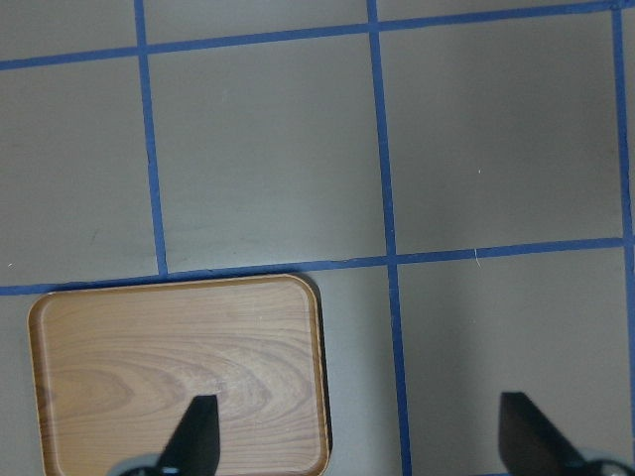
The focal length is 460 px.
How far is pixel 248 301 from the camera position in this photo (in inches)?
19.18

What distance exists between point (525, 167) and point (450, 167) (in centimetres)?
7.6

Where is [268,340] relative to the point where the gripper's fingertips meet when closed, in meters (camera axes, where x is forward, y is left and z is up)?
(0.327, 0.069, -0.052)

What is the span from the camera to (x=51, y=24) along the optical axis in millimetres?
486

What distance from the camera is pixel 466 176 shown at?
0.476 meters

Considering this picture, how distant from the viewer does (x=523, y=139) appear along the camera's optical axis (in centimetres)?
47.2

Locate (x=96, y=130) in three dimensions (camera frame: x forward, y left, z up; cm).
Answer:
(48.9, 24.0, 11.4)

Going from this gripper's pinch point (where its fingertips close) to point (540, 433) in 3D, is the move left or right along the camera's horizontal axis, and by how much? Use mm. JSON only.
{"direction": "right", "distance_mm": 46}

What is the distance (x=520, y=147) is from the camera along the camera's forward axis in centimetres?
47.3

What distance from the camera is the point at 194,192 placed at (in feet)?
1.600

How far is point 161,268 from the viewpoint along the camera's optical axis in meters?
0.492

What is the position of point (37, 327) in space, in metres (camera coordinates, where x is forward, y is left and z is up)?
(0.495, 0.308, -0.098)

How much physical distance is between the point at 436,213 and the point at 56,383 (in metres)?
0.448

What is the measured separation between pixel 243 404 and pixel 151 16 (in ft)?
1.386

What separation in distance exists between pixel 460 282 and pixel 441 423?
6.00 inches

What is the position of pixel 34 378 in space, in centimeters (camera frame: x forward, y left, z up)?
(49.5, 31.2, -15.3)

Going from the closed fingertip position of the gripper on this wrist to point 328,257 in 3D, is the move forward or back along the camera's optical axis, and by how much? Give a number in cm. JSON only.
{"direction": "forward", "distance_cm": 32.4}

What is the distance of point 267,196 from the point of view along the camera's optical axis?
0.485m

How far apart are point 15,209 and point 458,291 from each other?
0.483m

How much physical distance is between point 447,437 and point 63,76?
56.1cm

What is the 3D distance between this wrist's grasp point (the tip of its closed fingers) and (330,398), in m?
0.348

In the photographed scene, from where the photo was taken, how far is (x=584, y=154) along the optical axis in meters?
0.471
